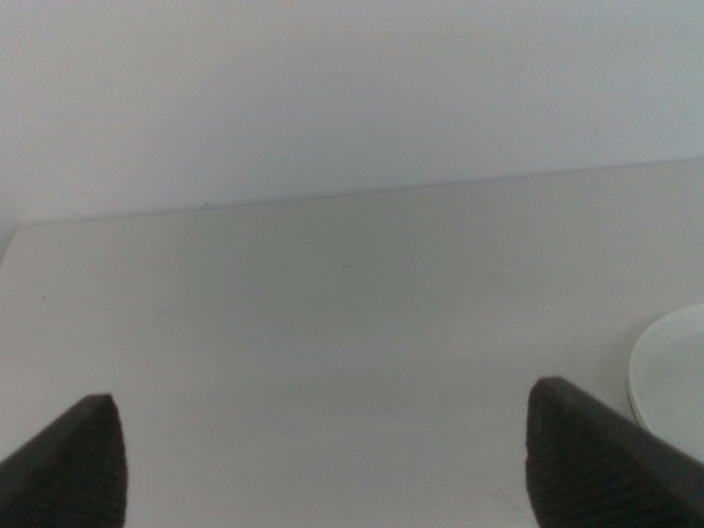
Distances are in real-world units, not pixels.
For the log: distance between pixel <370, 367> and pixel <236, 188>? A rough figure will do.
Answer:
0.25m
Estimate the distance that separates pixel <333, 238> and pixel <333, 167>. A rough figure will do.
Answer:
0.08m
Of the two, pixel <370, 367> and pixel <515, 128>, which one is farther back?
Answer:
Pixel <515, 128>
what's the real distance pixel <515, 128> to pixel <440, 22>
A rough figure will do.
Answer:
0.13m
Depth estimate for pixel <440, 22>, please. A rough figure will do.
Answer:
0.57m
